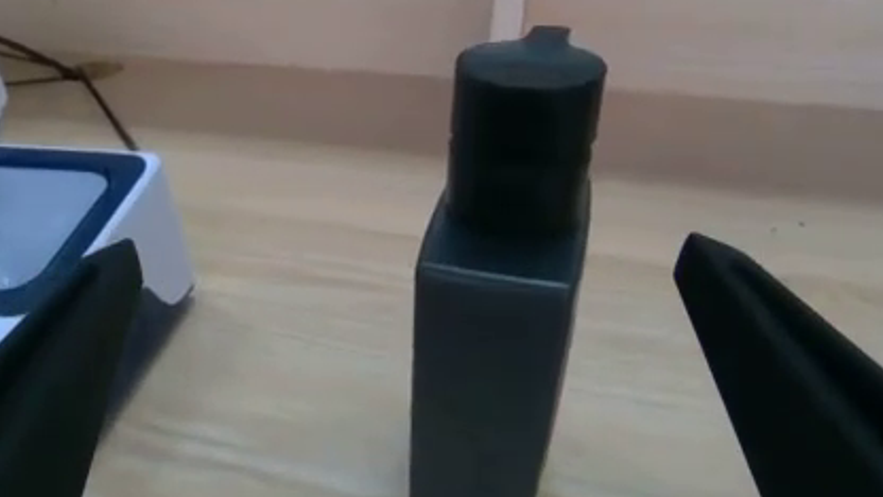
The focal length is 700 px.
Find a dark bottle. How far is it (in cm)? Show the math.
Location: (504, 374)
Opposite edges: (415, 280), (575, 306)
Size in the image = √((575 - 415)² + (306 - 280)²) = 162 px
True size ≈ 3.2 cm
Depth = focal length × true size / size in the image = 700 × 3.2 / 162 = 13.8 cm
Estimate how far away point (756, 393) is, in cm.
9.7
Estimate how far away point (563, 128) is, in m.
0.134
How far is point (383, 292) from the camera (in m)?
0.309
